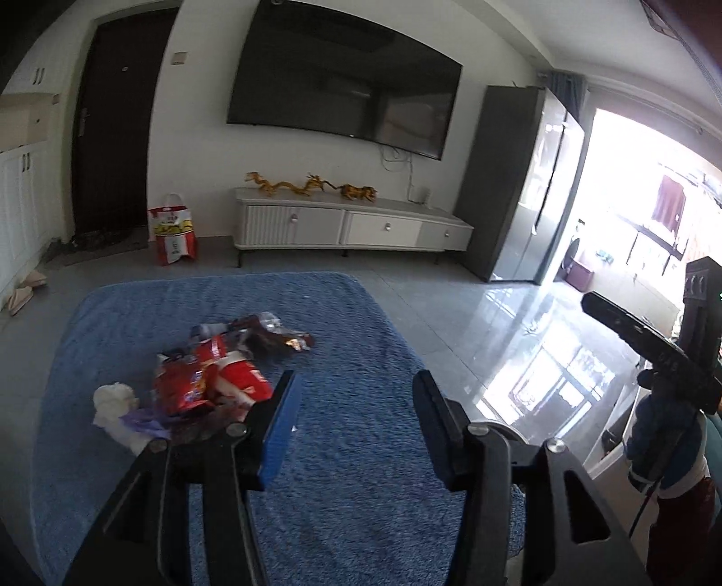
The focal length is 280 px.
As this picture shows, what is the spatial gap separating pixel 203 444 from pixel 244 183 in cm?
171.7

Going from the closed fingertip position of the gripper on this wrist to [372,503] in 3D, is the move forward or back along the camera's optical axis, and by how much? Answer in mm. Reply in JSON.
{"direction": "forward", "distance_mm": 94}

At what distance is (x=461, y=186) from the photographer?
2.179 meters

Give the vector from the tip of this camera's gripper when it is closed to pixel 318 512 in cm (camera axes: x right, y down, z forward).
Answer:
(-3.6, 16.5, 7.7)

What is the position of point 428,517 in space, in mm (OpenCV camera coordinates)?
(73, 220, 214)

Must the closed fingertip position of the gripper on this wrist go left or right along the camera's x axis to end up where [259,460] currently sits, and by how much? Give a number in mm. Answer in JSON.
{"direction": "left", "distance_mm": 27}

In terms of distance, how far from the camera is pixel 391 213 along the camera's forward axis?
172.7 cm

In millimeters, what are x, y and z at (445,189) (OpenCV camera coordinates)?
(761, -978, 2148)

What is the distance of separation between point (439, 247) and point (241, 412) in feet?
6.793

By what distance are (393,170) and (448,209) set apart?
70.8 cm

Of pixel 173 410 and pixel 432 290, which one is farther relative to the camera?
pixel 432 290

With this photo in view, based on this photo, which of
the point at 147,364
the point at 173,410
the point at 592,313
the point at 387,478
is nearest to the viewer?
the point at 592,313

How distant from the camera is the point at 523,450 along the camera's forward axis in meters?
0.067

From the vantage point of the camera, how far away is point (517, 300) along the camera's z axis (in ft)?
6.455

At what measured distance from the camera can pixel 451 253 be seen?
2.358m

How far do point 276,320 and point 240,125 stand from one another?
4.789ft

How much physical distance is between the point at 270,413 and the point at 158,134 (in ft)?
5.900

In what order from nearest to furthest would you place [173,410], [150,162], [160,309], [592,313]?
[592,313], [173,410], [160,309], [150,162]

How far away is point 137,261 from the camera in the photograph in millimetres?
1303

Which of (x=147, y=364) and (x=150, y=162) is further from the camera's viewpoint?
(x=150, y=162)

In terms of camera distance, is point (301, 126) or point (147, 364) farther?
point (301, 126)

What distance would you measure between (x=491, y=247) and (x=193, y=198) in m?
2.159

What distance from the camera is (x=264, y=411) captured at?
0.286ft

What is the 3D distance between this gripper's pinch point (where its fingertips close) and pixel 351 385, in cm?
24.2

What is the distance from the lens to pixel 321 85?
1257 mm

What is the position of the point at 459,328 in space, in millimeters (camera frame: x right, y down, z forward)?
(554, 136, 1420)

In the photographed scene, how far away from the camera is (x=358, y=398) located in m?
0.344
